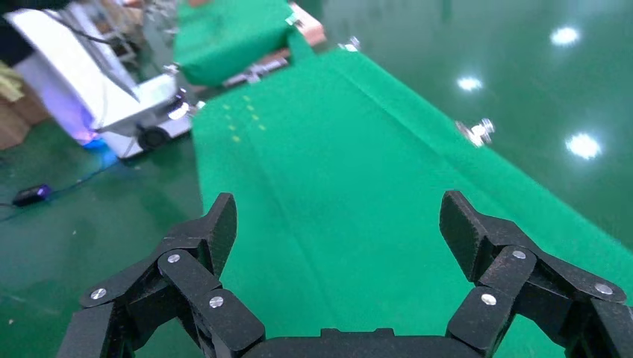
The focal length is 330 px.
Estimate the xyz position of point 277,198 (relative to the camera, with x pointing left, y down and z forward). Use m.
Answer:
(0.085, 0.032, 0.675)

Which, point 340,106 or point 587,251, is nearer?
point 587,251

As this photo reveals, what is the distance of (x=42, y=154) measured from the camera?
7.368 ft

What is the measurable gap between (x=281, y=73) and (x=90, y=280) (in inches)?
47.15

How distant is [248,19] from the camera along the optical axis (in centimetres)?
143.8

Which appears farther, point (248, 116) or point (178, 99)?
point (178, 99)

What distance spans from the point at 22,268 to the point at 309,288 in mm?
1747

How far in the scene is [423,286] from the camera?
0.480 metres

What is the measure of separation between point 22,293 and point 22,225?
20.42 inches

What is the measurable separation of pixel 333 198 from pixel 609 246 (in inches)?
16.61

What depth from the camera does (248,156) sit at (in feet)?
2.593

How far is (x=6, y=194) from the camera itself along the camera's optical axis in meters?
2.021

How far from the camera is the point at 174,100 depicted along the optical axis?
1.843 m

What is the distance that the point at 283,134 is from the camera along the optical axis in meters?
0.813

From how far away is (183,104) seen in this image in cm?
188.2

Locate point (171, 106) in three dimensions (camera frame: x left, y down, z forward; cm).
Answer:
(84.3, -43.8, 185.5)

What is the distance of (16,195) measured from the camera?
1855 mm

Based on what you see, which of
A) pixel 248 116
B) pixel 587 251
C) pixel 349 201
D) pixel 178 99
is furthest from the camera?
pixel 178 99

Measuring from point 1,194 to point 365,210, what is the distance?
253.2cm

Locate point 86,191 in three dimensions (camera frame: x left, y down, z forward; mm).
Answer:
(1304, 49, 1817)

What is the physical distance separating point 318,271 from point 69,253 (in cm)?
154.0

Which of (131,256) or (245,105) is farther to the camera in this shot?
(131,256)

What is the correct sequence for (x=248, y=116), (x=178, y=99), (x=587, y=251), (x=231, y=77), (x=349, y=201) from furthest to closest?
(x=178, y=99) > (x=231, y=77) > (x=248, y=116) > (x=349, y=201) > (x=587, y=251)
